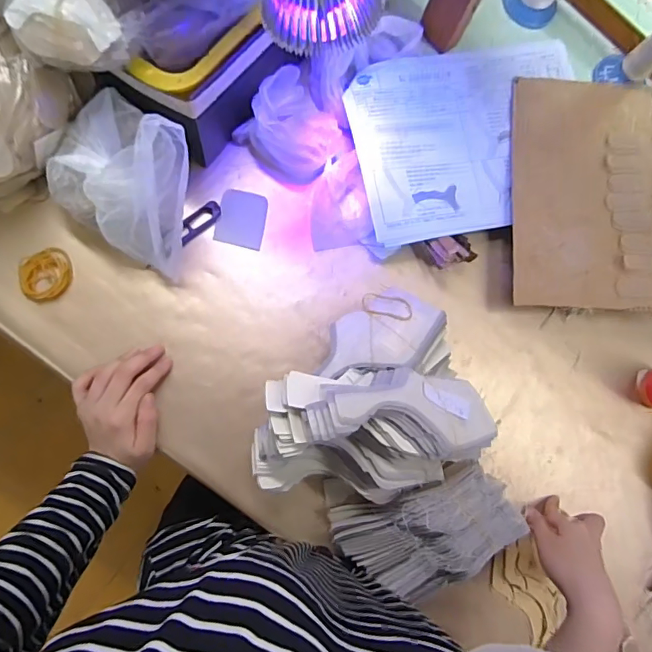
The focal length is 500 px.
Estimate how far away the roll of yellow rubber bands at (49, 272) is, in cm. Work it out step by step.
Endpoints: (45, 248), (45, 303)
Real span: about 5.7 cm
Apparent span = 303 - 248 = 55 px
Depth = focal length * real span / apparent span = 500 * 5.7 / 55 = 51.8 cm
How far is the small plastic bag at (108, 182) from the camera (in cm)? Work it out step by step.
Endpoints: (47, 160), (182, 233)
Real span: about 15.0 cm
Apparent span = sqrt((182 - 47)^2 + (233 - 160)^2) = 153 px
Depth = focal length * real span / apparent span = 500 * 15.0 / 153 = 49.0 cm
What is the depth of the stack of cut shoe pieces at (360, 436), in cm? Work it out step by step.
Endpoints: (254, 435), (497, 435)
Real span: about 23.0 cm
Apparent span = 497 - 254 = 243 px
Depth = focal length * real span / apparent span = 500 * 23.0 / 243 = 47.3 cm
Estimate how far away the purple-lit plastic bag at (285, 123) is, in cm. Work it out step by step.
Endpoints: (269, 75), (339, 157)
Real span: about 11.7 cm
Apparent span = sqrt((339 - 269)^2 + (157 - 75)^2) = 108 px
Depth = focal length * real span / apparent span = 500 * 11.7 / 108 = 54.2 cm
